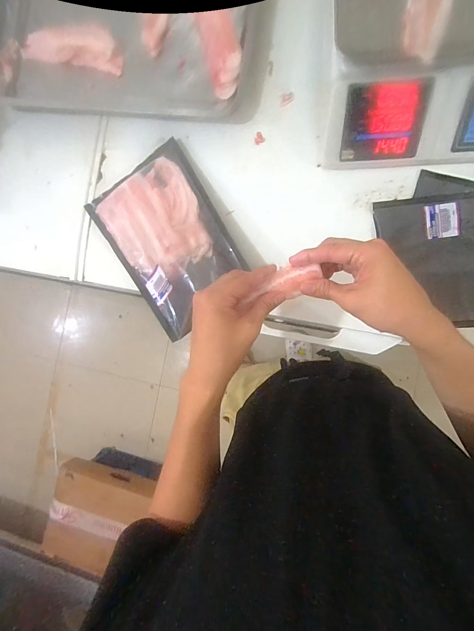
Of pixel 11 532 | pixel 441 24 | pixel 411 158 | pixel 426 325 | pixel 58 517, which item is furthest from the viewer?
pixel 11 532

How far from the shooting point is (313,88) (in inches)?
19.76

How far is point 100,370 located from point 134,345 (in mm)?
239

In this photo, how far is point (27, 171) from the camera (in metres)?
0.577

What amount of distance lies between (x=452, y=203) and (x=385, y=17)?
263 mm

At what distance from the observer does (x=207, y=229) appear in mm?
515

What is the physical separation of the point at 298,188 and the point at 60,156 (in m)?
0.430

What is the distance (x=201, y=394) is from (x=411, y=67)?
0.493 m

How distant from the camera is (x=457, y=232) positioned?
1.560 feet

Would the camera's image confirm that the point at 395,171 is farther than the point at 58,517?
No

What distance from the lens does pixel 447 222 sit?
0.476m

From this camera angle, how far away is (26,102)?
57.0cm

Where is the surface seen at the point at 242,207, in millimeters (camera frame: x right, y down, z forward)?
(10, -182, 526)

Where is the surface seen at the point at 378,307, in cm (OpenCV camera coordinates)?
(14.3, -0.8, 31.6)

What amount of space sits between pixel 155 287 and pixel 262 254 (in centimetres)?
18.4

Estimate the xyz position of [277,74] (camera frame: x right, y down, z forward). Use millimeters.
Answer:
(67, -399, 517)

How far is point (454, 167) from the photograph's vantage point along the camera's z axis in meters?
0.474

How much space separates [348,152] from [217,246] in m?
0.247

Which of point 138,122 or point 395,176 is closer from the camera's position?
point 395,176

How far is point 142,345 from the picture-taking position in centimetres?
174.7

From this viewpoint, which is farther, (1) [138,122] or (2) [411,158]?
(1) [138,122]

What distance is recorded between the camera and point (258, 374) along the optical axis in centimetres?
71.3

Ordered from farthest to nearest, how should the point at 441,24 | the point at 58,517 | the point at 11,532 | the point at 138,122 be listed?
the point at 11,532 > the point at 58,517 > the point at 138,122 > the point at 441,24
